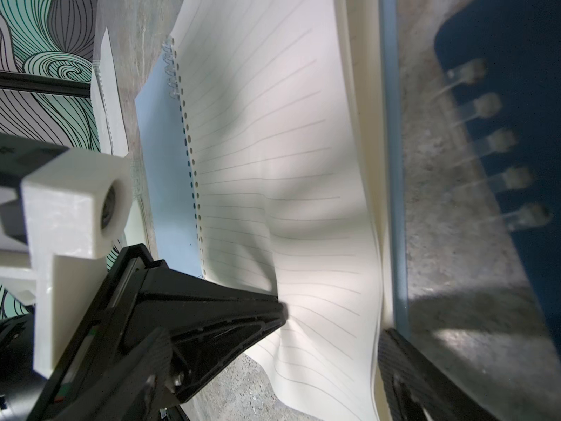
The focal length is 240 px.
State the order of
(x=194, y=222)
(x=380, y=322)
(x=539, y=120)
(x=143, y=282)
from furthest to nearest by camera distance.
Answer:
(x=194, y=222), (x=143, y=282), (x=380, y=322), (x=539, y=120)

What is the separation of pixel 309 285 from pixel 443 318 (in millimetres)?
63

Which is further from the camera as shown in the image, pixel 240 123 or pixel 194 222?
pixel 194 222

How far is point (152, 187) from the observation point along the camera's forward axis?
1.032 feet

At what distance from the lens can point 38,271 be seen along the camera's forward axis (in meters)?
0.091

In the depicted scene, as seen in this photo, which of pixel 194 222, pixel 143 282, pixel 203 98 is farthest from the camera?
pixel 194 222

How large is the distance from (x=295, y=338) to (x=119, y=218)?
12.0cm

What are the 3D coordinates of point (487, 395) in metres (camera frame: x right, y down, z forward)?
(0.069, 0.058, 0.084)

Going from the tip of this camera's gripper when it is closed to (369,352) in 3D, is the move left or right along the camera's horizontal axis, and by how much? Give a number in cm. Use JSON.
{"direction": "right", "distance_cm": 4.5}

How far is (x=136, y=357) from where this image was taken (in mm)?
77

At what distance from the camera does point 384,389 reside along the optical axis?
10.8 centimetres

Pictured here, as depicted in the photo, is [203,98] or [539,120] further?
[203,98]

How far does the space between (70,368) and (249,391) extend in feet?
0.472

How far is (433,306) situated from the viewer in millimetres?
92

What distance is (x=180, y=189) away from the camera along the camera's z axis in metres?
0.246

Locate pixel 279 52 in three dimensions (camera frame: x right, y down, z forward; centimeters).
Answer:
(0.0, -7.5, 11.9)

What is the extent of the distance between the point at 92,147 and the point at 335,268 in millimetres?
826

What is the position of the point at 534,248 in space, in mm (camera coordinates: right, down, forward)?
(69, 10, 68)

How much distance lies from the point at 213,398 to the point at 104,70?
0.562 metres

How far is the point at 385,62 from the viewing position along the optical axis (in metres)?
0.090

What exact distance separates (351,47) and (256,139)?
0.215 ft

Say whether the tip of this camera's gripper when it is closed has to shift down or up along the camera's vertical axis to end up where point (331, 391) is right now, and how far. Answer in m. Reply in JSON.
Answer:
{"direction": "down", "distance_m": 0.044}

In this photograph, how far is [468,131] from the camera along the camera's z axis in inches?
2.97

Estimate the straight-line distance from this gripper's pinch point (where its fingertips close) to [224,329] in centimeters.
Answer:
6.2

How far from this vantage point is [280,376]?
167 millimetres

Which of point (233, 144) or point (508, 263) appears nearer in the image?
point (508, 263)

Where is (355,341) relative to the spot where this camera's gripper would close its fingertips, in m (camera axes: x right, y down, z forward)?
(0.041, 0.009, 0.022)
